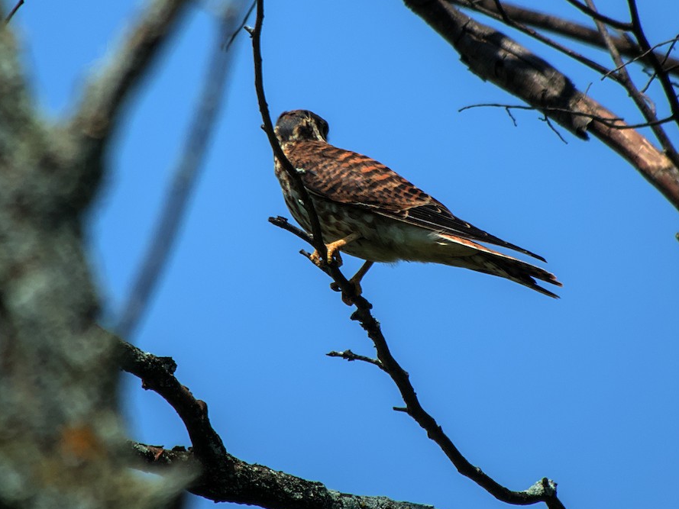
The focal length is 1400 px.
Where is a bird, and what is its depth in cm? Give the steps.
Pixel: (383, 211)
Endpoints: (276, 157), (557, 297)
Span in pixels = √((557 - 276)² + (297 - 157)²) = 314 px
Real span ≈ 24.2 cm
Distance from the camera = focal length × real span / span in pixels = 1400 × 24.2 / 314 = 107.9 cm
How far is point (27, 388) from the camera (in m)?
0.540
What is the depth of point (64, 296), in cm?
54.6
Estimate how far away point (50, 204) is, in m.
0.550
